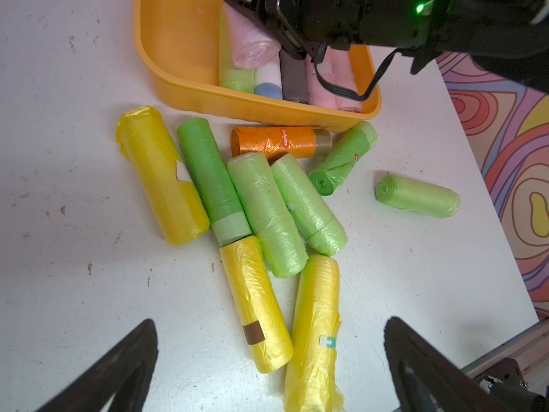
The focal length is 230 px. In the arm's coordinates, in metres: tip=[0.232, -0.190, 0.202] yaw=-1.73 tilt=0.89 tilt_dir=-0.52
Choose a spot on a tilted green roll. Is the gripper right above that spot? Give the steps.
Tilted green roll: pixel (343, 157)
Where the gripper would land: (202, 307)
Error right in the picture ≈ 0.181 m
Error up in the picture ≈ 0.191 m
Picture right, in the arm's axes = (cos(yaw), sin(yaw)) = (cos(-1.73), sin(-1.73)) = (-0.159, -0.987)
Picture up, in the arm's axes = (-sin(yaw), cos(yaw)) = (0.987, -0.159)
Move = error right × picture right + error up × picture up = 0.181 × (-0.159, -0.987) + 0.191 × (0.987, -0.159) = (0.160, -0.209) m
Goal = tip + move = (0.232, -0.190) + (0.160, -0.209) = (0.392, -0.399) m
Distance to move = √(0.160² + (-0.209)²) = 0.263 m
Lined up (within 0.02 m)? 0.263 ≥ 0.02, so no
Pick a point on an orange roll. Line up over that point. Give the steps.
Orange roll: pixel (276, 141)
Where the gripper would land: (202, 307)
Error right in the picture ≈ 0.073 m
Error up in the picture ≈ 0.192 m
Picture right, in the arm's axes = (cos(yaw), sin(yaw)) = (cos(-1.73), sin(-1.73)) = (-0.159, -0.987)
Picture up, in the arm's axes = (-sin(yaw), cos(yaw)) = (0.987, -0.159)
Move = error right × picture right + error up × picture up = 0.073 × (-0.159, -0.987) + 0.192 × (0.987, -0.159) = (0.178, -0.103) m
Goal = tip + move = (0.232, -0.190) + (0.178, -0.103) = (0.410, -0.293) m
Distance to move = √(0.178² + (-0.103)²) = 0.206 m
Lined up to begin with (within 0.02 m)? 0.206 ≥ 0.02, so no
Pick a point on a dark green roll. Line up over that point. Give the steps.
Dark green roll: pixel (209, 171)
Where the gripper would land: (202, 307)
Error right in the picture ≈ -0.010 m (measured in the arm's xy plane; from this camera angle, the point appears right of the landing spot)
Error up in the picture ≈ 0.138 m
Picture right, in the arm's axes = (cos(yaw), sin(yaw)) = (cos(-1.73), sin(-1.73)) = (-0.159, -0.987)
Picture up, in the arm's axes = (-sin(yaw), cos(yaw)) = (0.987, -0.159)
Move = error right × picture right + error up × picture up = -0.010 × (-0.159, -0.987) + 0.138 × (0.987, -0.159) = (0.138, -0.012) m
Goal = tip + move = (0.232, -0.190) + (0.138, -0.012) = (0.370, -0.202) m
Distance to move = √(0.138² + (-0.012)²) = 0.139 m
Lined up to begin with (within 0.02 m)? 0.139 ≥ 0.02, so no
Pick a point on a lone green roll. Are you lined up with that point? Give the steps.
Lone green roll: pixel (417, 196)
Where the gripper would land: (202, 307)
Error right in the picture ≈ 0.326 m
Error up in the picture ≈ 0.153 m
Picture right, in the arm's axes = (cos(yaw), sin(yaw)) = (cos(-1.73), sin(-1.73)) = (-0.159, -0.987)
Picture up, in the arm's axes = (-sin(yaw), cos(yaw)) = (0.987, -0.159)
Move = error right × picture right + error up × picture up = 0.326 × (-0.159, -0.987) + 0.153 × (0.987, -0.159) = (0.099, -0.346) m
Goal = tip + move = (0.232, -0.190) + (0.099, -0.346) = (0.331, -0.536) m
Distance to move = √(0.099² + (-0.346)²) = 0.360 m
Lined up (within 0.02 m)? 0.360 ≥ 0.02, so no
